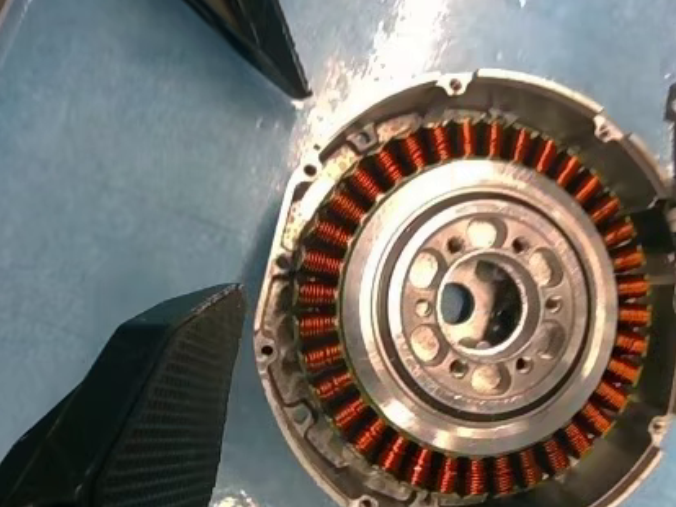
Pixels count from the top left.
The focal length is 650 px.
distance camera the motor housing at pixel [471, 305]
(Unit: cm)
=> around 14.5 centimetres
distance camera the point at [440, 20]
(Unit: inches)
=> around 6.6 inches
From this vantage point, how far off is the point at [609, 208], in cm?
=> around 14.1 centimetres
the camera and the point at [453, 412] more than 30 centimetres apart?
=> no
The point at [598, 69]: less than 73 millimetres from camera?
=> no
